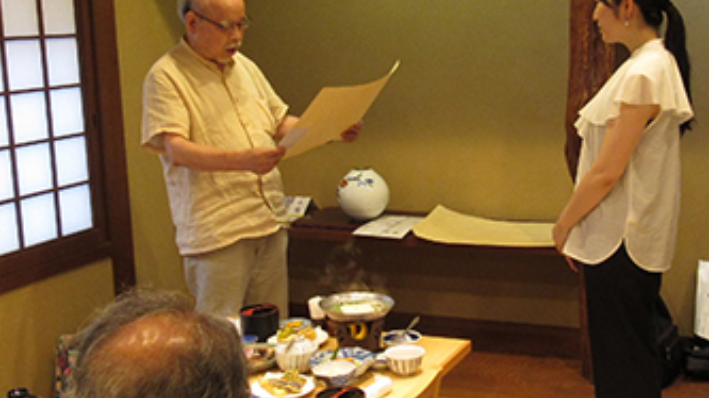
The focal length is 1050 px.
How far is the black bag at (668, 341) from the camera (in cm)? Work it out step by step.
Edge pixels: (659, 295), (668, 386)
Physical size ~ 33.5 cm
Size in pixels = sqrt((668 - 659)**2 + (386 - 295)**2) = 91 px
Distance from the camera = focal length * physical size / size in pixels = 1050 * 33.5 / 91 = 386.5 cm
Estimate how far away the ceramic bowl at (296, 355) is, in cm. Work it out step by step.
Edge pixels: (274, 349), (317, 349)
Physical size ~ 9.8 cm
Size in pixels = 317 - 274 = 43 px
Distance from the camera = focal length * physical size / size in pixels = 1050 * 9.8 / 43 = 239.3 cm
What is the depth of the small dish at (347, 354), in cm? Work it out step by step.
Edge pixels: (310, 362), (374, 361)
Physical size ~ 15.2 cm
Size in pixels = sqrt((374 - 310)**2 + (362 - 361)**2) = 64 px
Distance from the camera = focal length * physical size / size in pixels = 1050 * 15.2 / 64 = 249.4 cm
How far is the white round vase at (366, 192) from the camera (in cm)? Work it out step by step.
Edge pixels: (363, 168), (363, 222)
Physical size ~ 22.6 cm
Size in pixels = 222 - 168 = 54 px
Distance from the camera = focal length * physical size / size in pixels = 1050 * 22.6 / 54 = 439.4 cm
